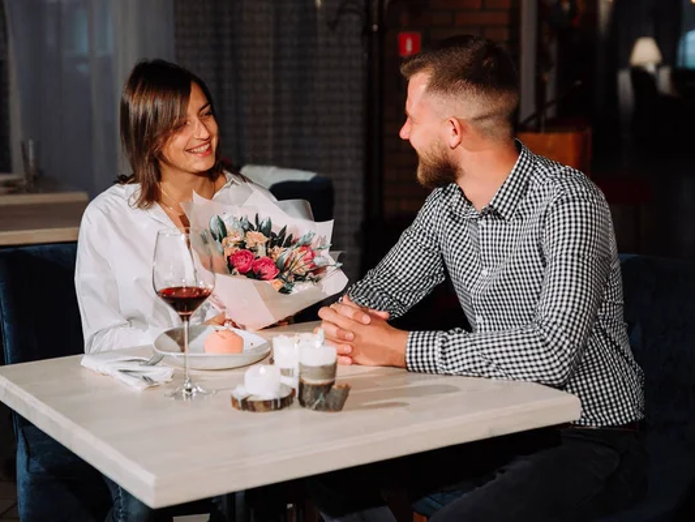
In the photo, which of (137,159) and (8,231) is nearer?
(137,159)

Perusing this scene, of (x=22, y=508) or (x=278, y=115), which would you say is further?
(x=278, y=115)

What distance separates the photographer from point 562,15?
639 cm

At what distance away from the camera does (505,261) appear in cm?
230

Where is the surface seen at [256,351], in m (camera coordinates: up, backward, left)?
(-0.18, -2.13, 0.18)

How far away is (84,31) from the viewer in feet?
20.9

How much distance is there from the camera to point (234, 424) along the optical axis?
5.72ft

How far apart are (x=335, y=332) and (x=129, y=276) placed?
2.51 ft

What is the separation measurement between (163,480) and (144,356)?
69 cm

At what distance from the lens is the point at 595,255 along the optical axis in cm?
210

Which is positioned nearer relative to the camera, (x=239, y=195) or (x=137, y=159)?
(x=239, y=195)

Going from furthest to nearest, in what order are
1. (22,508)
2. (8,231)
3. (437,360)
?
(8,231), (22,508), (437,360)

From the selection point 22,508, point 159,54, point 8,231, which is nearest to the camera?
point 22,508

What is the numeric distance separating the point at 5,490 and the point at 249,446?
7.83ft

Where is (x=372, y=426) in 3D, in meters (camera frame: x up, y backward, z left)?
(-0.26, -1.73, -0.04)

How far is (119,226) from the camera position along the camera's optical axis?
108 inches

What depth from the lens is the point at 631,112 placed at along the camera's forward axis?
21.0ft

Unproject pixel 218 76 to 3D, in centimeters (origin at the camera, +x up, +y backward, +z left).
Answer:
(108, -636, 75)

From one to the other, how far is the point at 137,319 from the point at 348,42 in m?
3.94

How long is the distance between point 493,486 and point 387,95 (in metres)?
4.48

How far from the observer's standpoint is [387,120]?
248 inches

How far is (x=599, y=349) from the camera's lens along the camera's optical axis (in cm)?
221

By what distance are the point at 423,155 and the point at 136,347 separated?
28.9 inches
